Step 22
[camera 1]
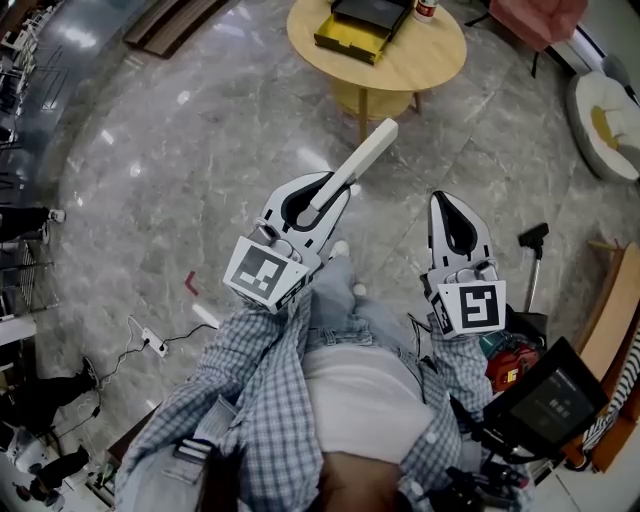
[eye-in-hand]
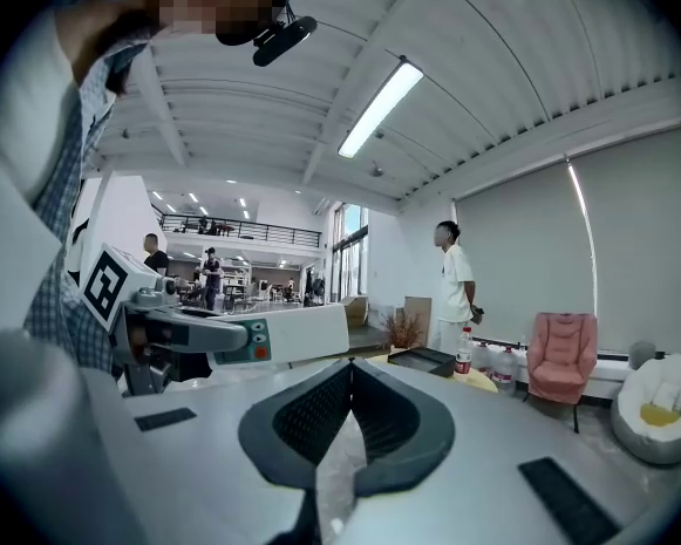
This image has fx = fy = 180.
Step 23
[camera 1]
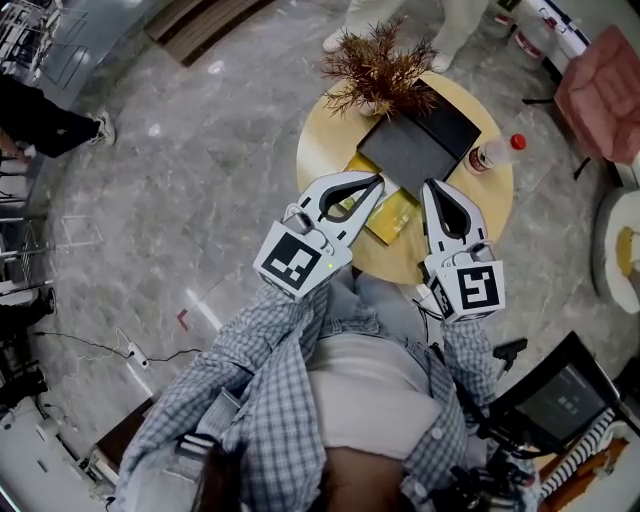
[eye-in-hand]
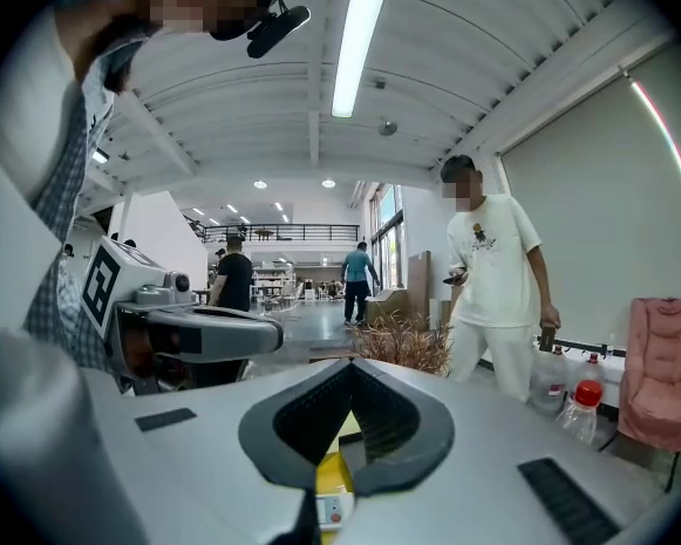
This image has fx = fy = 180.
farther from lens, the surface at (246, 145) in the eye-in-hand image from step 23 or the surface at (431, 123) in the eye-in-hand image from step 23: the surface at (246, 145) in the eye-in-hand image from step 23
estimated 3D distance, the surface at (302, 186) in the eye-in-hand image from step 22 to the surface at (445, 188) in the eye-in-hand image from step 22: 2.24 m
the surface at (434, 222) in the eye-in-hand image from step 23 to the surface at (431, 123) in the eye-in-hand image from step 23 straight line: 1.51 m
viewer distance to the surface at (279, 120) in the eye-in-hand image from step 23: 1.63 m
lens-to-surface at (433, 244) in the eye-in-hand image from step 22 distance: 2.65 m
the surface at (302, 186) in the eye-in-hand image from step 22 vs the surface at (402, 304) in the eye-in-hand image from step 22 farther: the surface at (402, 304) in the eye-in-hand image from step 22
